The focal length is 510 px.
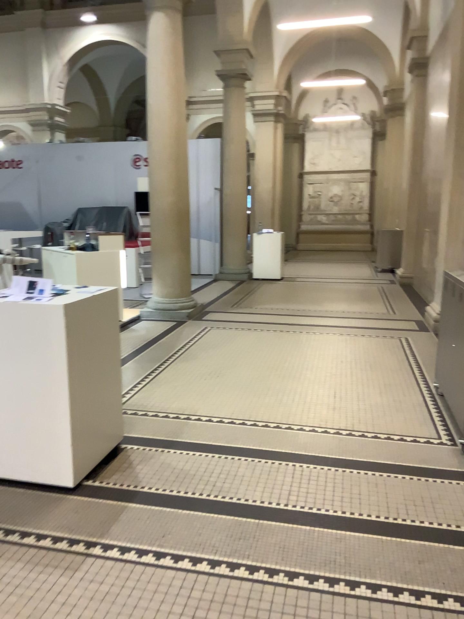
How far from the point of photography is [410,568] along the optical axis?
2.09 meters

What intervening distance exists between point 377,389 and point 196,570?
249 centimetres

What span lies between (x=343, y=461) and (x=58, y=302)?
183cm

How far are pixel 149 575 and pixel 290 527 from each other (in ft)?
2.21

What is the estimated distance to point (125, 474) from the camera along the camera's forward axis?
2.82 m

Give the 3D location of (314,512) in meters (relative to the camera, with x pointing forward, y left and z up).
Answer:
(2.47, -0.40, -1.01)

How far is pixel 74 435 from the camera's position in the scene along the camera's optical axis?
2.65 metres

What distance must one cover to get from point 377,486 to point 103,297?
1782 millimetres

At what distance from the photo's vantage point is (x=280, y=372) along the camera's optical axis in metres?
4.57

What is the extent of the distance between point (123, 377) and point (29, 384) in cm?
172

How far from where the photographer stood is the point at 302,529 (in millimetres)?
2346

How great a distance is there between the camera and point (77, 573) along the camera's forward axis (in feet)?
6.77

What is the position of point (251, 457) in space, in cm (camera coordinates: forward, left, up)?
(305, -12, -92)

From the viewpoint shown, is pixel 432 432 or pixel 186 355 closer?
pixel 432 432

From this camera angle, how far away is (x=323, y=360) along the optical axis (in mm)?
4887

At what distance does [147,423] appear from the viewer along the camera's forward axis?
3.51 m

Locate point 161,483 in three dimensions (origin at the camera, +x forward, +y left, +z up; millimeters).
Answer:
(2732, 367, -961)

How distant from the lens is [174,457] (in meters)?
3.03

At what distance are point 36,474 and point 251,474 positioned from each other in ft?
3.81
